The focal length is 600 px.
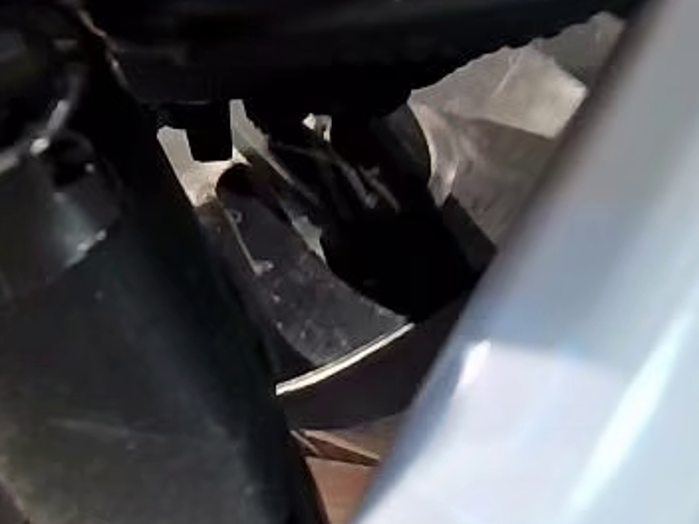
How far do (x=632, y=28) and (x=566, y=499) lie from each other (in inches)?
2.28

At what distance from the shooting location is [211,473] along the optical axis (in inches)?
2.99

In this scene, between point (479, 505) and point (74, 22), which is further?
point (479, 505)

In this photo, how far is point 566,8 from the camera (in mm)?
69

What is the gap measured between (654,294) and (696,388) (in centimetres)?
1.1

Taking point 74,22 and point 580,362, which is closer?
point 74,22

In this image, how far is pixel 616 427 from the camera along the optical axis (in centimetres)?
7.8

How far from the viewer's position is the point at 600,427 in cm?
7.8

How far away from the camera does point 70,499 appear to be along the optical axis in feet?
0.231

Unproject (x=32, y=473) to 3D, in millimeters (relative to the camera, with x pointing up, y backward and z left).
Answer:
(-26, -68, 38)

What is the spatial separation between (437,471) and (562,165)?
42 mm

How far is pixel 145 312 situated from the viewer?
6.7 cm

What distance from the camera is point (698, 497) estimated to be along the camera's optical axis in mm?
81

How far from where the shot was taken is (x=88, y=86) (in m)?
0.058

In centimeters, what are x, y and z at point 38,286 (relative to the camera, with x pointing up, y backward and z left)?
(-0.3, -5.8, 3.2)

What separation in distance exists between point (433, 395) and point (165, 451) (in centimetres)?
3.6

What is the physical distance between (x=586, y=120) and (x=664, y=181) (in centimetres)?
1.2

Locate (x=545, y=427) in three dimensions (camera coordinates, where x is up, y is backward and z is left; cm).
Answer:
(-1.9, -7.8, -2.2)

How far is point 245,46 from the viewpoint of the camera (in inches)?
2.52

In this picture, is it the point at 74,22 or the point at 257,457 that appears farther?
the point at 257,457

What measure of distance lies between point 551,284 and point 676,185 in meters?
0.017
